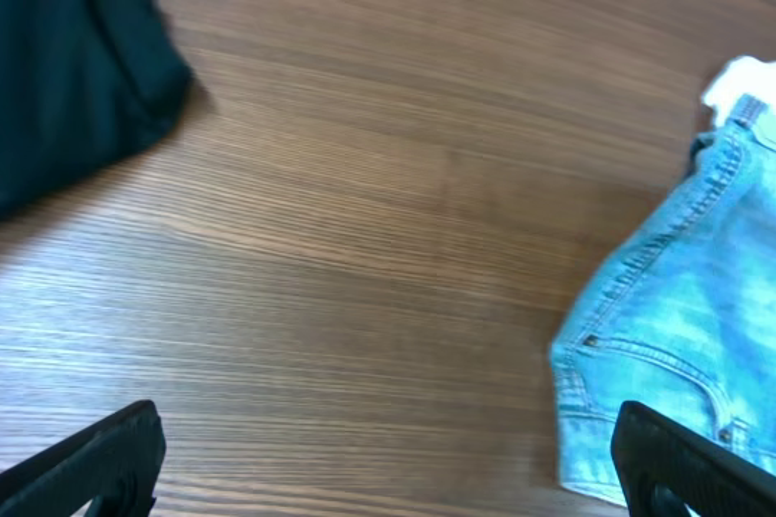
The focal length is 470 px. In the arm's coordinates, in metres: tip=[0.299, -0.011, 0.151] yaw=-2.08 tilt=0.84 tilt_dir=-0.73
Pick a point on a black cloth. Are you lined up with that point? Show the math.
Black cloth: pixel (61, 72)
Going straight down, the gripper lands at: (313, 428)
Offset right in the image ≈ -0.140 m
Offset up in the image ≈ 0.165 m
Image right, in the arm's axes = (cos(yaw), sin(yaw)) = (cos(-2.08), sin(-2.08)) = (-0.487, -0.873)
Image up, in the arm's axes = (-sin(yaw), cos(yaw)) = (0.873, -0.487)
Move = offset right × image right + offset up × image up = -0.140 × (-0.487, -0.873) + 0.165 × (0.873, -0.487) = (0.212, 0.042) m
Goal = tip + move = (0.299, -0.011) + (0.212, 0.042) = (0.511, 0.031) m
Length of the move = √(0.212² + 0.042²) = 0.216 m
Lined up (within 0.02 m)? 0.216 ≥ 0.02, so no
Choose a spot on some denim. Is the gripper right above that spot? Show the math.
Denim: pixel (704, 332)
Going straight down, the gripper lands at: (313, 428)
Offset right in the image ≈ 0.250 m
Offset up in the image ≈ 0.062 m
Image right, in the arm's axes = (cos(yaw), sin(yaw)) = (cos(-2.08), sin(-2.08)) = (-0.487, -0.873)
Image up, in the arm's axes = (-sin(yaw), cos(yaw)) = (0.873, -0.487)
Move = offset right × image right + offset up × image up = 0.250 × (-0.487, -0.873) + 0.062 × (0.873, -0.487) = (-0.068, -0.248) m
Goal = tip + move = (0.299, -0.011) + (-0.068, -0.248) = (0.231, -0.259) m
Length of the move = √((-0.068)² + (-0.248)²) = 0.257 m
Lined up (within 0.02 m)? 0.257 ≥ 0.02, so no
